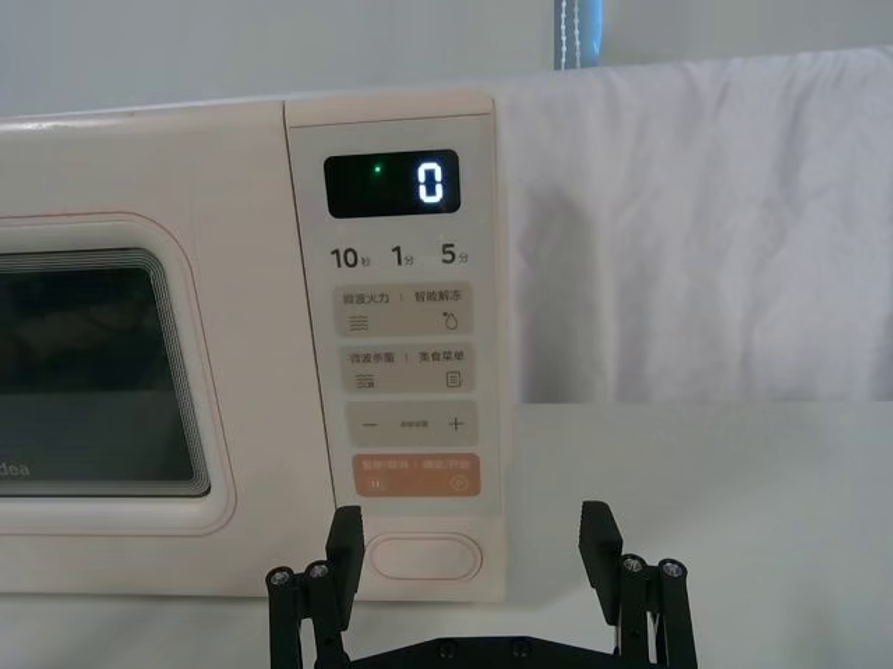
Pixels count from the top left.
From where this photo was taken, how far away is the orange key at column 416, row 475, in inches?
It's 10.0 in away.
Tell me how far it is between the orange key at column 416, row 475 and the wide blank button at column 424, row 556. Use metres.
My estimate is 0.046 m.
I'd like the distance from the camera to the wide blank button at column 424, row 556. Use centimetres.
Around 27.0 cm.
